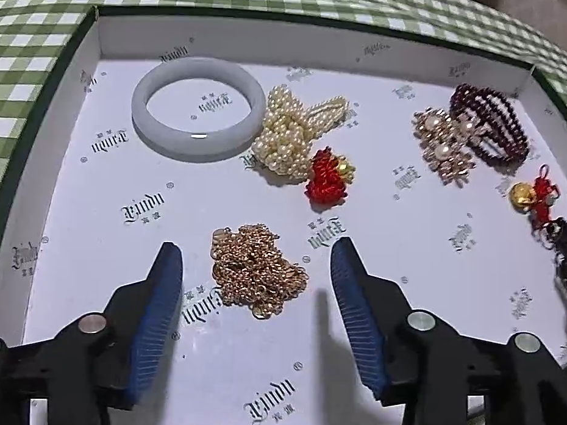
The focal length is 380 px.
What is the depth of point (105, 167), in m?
0.161
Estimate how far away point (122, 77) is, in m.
0.203
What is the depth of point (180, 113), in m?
0.189
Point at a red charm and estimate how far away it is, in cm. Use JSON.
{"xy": [325, 188], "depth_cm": 16.0}
